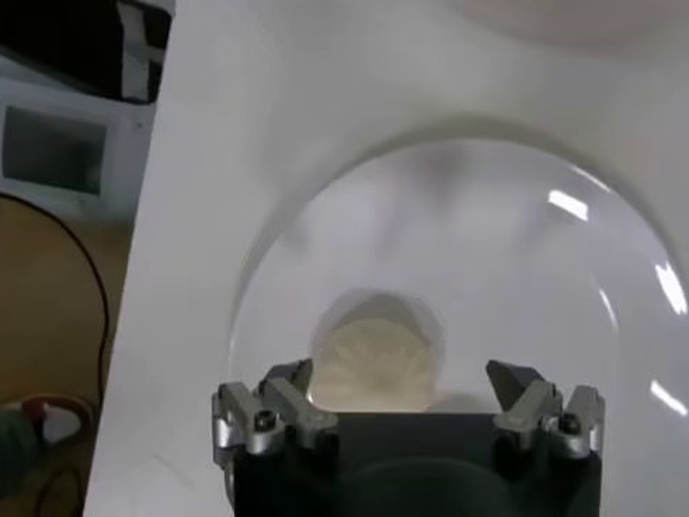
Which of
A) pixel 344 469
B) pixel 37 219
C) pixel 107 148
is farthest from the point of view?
pixel 37 219

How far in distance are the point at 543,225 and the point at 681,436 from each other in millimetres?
180

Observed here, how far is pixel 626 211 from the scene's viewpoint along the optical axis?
0.293 m

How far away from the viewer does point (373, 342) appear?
0.283 m

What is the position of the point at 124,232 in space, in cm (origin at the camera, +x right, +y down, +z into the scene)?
(-41.1, -4.9, 89.4)

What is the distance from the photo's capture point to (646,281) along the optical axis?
30.1cm

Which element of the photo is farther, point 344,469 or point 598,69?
point 598,69

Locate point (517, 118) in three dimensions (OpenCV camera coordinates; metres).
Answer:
(0.123, -0.099, 0.317)

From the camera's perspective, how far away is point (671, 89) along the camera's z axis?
0.315m

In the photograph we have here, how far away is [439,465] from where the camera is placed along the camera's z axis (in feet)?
0.444

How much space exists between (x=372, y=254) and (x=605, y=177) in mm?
178

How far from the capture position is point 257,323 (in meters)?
0.298

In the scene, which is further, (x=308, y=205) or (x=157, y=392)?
(x=157, y=392)

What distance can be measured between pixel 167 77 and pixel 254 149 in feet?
0.247

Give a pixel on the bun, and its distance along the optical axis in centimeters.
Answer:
(368,363), 27.4 centimeters

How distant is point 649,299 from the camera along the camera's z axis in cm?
30.3

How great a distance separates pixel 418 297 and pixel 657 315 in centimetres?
16.8

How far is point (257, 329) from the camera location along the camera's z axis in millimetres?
299
